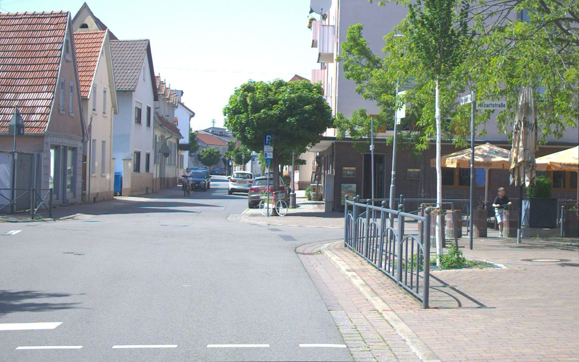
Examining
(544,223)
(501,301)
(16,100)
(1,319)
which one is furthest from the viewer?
(16,100)

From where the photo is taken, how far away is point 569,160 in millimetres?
33241

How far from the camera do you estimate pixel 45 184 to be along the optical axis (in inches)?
1431

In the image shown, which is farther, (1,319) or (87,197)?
(87,197)

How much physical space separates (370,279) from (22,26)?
30298 millimetres

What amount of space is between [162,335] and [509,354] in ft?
9.98

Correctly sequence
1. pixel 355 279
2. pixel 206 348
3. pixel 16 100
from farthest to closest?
pixel 16 100 → pixel 355 279 → pixel 206 348

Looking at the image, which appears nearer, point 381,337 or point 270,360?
point 270,360

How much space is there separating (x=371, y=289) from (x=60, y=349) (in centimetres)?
527

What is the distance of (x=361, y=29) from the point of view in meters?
36.2

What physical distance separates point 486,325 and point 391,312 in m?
1.24

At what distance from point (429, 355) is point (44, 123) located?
31.3m

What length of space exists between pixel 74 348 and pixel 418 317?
11.6ft

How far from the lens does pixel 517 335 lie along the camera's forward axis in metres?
9.11

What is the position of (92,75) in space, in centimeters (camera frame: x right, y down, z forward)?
(-861, -444, 4553)

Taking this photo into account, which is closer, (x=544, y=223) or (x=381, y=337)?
(x=381, y=337)

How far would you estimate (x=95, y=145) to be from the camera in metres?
44.7

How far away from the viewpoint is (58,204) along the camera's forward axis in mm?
38241

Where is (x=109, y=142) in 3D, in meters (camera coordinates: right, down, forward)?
(-8.28, -1.62, 47.97)

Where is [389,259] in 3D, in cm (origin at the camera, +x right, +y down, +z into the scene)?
(145, 116, 1469)

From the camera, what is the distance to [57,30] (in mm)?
40458

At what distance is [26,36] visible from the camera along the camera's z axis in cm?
4059

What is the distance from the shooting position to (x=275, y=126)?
123 ft
